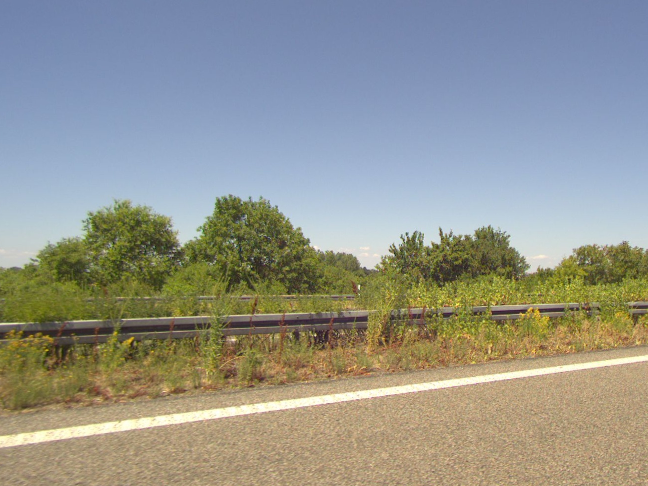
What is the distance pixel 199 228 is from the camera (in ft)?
117

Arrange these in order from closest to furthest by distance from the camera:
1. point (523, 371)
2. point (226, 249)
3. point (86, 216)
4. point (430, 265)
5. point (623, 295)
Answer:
point (523, 371), point (623, 295), point (226, 249), point (86, 216), point (430, 265)

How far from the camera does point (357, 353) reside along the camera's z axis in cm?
727

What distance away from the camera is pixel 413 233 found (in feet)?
137

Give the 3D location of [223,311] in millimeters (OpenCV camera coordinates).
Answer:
(-1304, 879, 6604)

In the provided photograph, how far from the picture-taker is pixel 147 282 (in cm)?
2920

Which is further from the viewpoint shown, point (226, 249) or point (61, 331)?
point (226, 249)

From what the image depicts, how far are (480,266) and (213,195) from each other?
22.5 metres

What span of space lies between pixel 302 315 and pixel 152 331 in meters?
2.30

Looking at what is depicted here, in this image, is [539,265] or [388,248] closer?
[388,248]

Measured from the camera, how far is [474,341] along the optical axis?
893 centimetres

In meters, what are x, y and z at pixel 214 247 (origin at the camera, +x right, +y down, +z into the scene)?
(-7.26, 0.31, 33.76)

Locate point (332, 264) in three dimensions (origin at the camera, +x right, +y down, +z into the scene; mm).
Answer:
(668, 1561, 35907)

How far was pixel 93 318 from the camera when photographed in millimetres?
7261

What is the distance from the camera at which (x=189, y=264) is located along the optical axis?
111 feet

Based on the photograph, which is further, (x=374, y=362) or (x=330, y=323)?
(x=330, y=323)

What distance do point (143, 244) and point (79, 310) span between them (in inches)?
1123

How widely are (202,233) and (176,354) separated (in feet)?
97.2

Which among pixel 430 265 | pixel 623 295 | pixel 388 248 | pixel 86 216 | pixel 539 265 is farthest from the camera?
pixel 539 265

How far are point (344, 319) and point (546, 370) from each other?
350 centimetres

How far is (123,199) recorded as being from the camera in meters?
35.6

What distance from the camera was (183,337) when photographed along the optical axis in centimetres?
785

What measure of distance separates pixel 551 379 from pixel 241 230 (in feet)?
93.3
